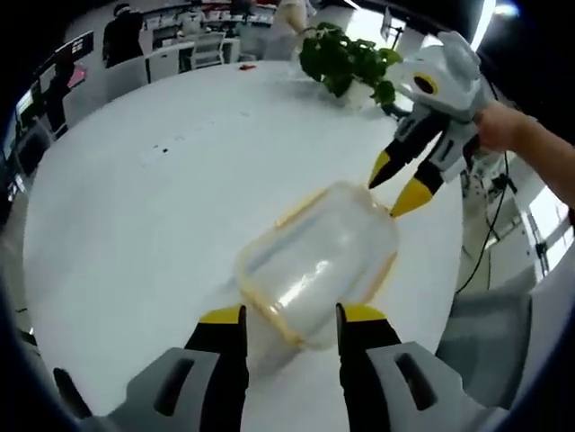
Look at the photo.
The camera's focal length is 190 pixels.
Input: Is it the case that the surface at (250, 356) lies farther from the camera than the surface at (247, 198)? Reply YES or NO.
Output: NO
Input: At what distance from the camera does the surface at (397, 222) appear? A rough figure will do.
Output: 31 centimeters
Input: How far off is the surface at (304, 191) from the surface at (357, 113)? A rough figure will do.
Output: 45 centimeters
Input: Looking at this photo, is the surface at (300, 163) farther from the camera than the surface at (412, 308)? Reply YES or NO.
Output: YES
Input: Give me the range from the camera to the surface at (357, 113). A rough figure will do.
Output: 55 centimeters
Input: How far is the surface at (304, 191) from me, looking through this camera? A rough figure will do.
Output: 30 centimeters
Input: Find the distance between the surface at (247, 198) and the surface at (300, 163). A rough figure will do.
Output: 12 centimeters
